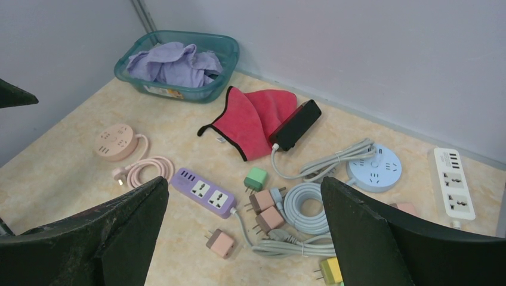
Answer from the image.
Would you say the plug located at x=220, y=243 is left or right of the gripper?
Left.
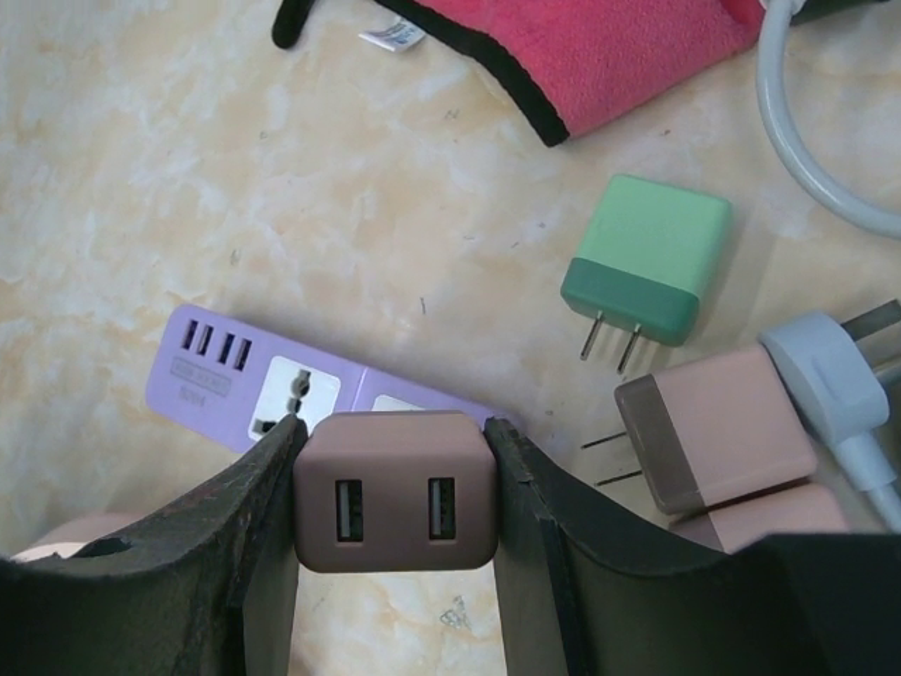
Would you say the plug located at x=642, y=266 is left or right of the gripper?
Right.
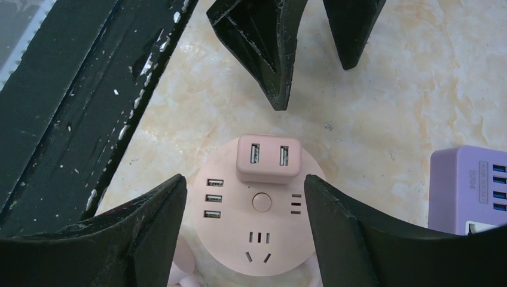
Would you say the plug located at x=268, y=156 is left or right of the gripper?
Right.
